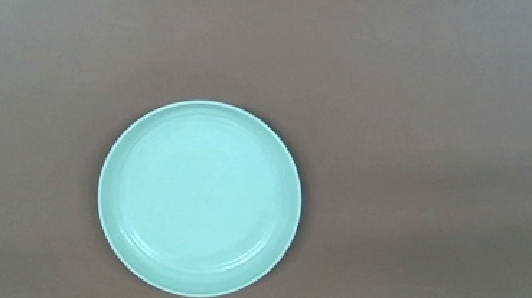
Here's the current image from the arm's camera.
Width across the plate located at x=201, y=187, please. 7.8 inches
Find the depth of the plate located at x=201, y=187. 22.1 inches
